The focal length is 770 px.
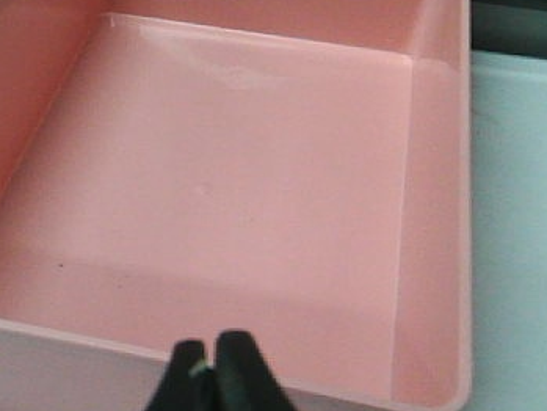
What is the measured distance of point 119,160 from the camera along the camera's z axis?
0.44m

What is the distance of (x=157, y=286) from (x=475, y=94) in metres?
0.25

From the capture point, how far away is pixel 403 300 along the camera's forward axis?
37.8 cm

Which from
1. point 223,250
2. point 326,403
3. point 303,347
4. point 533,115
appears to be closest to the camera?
point 326,403

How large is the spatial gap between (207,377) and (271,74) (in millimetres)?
414

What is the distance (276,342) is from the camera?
36.9 cm

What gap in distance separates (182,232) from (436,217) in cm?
13.5

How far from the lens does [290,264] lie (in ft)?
1.31

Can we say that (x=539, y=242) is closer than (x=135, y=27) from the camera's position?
Yes

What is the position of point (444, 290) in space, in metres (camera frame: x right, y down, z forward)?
(0.064, 0.032, 0.299)

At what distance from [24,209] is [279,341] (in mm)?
155

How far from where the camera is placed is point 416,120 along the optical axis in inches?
18.08

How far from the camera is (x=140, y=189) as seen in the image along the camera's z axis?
425 mm

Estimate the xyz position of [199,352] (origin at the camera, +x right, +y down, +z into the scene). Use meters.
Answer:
(-0.010, 0.020, 0.108)

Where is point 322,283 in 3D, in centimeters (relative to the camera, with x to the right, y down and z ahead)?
(2.4, 3.9, 39.4)

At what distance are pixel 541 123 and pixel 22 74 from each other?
12.29 inches

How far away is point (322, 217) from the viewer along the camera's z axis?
16.64 inches

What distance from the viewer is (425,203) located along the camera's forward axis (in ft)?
1.22

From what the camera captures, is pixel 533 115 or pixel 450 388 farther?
pixel 533 115

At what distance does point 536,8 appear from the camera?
51.4cm

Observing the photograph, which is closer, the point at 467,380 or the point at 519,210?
the point at 467,380

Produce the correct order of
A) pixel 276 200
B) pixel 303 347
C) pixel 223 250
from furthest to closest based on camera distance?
1. pixel 276 200
2. pixel 223 250
3. pixel 303 347

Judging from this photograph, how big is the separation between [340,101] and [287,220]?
0.11 meters
